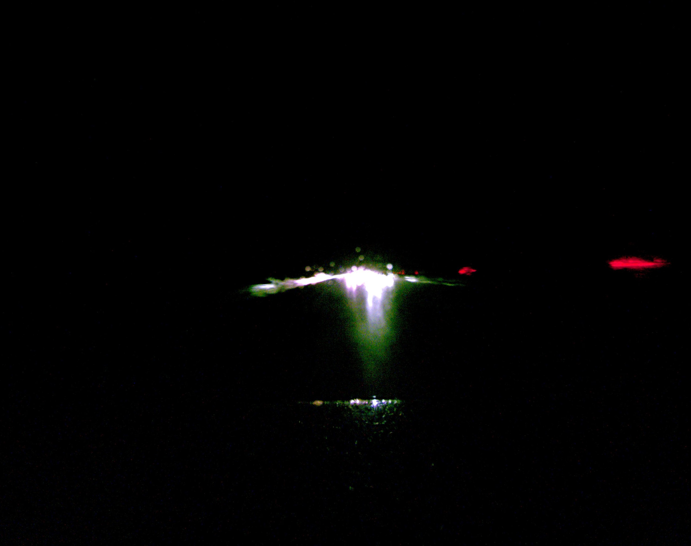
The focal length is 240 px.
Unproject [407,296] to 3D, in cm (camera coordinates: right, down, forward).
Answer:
(389, 135, 1562)

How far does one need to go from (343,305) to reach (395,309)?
294 centimetres

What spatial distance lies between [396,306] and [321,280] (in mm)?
34437

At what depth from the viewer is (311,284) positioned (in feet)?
108

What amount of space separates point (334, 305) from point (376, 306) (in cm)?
235

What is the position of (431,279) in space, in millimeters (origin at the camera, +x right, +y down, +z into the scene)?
(11527, 487, 32999)

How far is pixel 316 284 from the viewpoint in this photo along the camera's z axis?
115ft

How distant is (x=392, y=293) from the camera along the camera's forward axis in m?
17.7

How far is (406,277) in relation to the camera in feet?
158

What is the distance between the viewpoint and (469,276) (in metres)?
22.6

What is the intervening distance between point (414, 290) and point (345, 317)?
1184 cm

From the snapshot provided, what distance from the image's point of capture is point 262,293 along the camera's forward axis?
46.6ft

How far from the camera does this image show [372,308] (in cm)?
1110

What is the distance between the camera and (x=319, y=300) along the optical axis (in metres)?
15.0

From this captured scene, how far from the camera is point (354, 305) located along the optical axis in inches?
495

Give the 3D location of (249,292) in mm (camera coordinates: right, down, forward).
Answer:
(-5075, 856, 12646)

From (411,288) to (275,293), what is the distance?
497 inches
